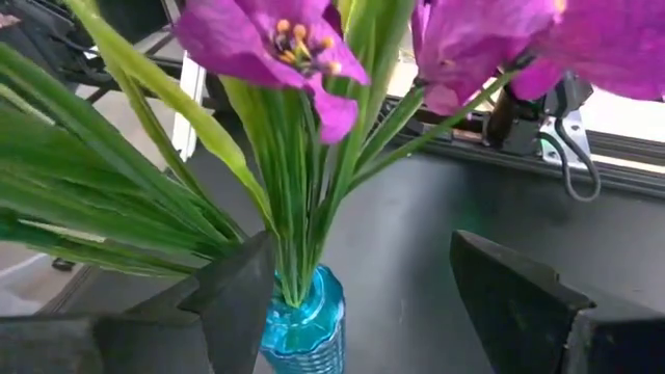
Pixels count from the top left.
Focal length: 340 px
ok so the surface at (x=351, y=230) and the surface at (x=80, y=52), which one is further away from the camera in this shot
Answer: The surface at (x=80, y=52)
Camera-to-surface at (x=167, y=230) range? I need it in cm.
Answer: About 11.1 cm
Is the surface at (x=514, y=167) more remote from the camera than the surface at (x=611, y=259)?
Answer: Yes
